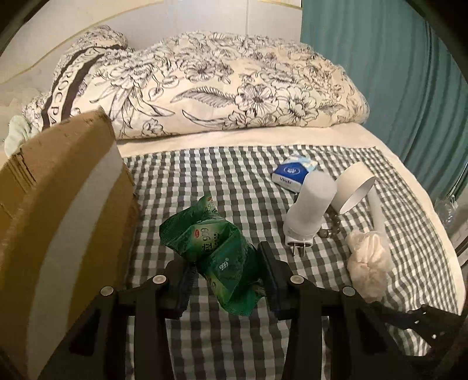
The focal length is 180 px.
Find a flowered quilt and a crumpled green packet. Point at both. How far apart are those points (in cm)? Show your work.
Flowered quilt: at (219, 88), depth ≈ 33.4 cm
Crumpled green packet: at (216, 251), depth ≈ 8.7 cm
Difference in the image plane ≈ 26.7 cm
Depth difference = 33.4 - 8.7 = 24.7 cm
Straight-line distance = √(difference in the image plane² + depth difference²) = √(26.7² + 24.7²) = 36.4 cm
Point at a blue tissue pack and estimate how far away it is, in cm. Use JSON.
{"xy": [292, 172], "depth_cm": 26.1}
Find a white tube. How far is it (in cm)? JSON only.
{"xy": [376, 210], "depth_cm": 22.5}
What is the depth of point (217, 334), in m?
0.134
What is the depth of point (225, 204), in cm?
24.8
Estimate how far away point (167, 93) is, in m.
0.311
